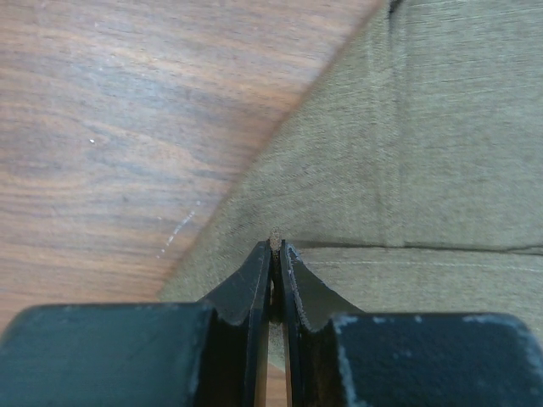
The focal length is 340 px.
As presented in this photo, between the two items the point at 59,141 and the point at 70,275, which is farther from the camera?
the point at 70,275

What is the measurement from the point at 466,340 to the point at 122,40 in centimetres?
19.1

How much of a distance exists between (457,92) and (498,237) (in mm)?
89

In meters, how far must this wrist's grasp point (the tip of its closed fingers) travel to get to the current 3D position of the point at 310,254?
0.051

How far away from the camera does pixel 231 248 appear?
0.598ft

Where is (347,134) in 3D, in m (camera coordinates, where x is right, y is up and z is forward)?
(0.035, 0.038, 0.170)

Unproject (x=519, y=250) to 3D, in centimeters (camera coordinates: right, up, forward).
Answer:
(14.4, -2.5, 19.7)

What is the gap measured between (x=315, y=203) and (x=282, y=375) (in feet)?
0.401

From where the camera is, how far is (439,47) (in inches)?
6.54

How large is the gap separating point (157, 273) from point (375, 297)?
0.439 feet

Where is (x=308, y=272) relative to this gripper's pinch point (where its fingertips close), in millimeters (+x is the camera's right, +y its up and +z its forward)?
(11, -2, -46)

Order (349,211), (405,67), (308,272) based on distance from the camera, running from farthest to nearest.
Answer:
1. (349,211)
2. (405,67)
3. (308,272)

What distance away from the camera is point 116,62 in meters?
0.168

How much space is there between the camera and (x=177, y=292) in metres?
0.187

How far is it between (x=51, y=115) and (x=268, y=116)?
0.116m

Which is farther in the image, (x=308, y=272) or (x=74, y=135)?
(x=74, y=135)

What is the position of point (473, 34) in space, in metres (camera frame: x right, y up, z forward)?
(0.097, 0.087, 0.164)

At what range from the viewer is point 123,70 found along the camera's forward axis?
16.9 centimetres

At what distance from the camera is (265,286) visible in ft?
0.316

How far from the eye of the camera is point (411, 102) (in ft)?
0.569

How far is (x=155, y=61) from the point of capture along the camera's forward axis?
0.551ft

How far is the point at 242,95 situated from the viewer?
0.173 meters

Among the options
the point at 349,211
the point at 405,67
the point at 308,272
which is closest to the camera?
the point at 308,272

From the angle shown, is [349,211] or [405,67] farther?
[349,211]

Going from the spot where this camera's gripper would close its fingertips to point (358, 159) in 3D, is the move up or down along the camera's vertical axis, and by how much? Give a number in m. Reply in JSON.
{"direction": "up", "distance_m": 0.044}

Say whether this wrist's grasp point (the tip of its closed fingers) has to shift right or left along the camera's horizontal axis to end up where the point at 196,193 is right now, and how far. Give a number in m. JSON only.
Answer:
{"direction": "left", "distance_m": 0.045}

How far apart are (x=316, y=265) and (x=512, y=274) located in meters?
0.120
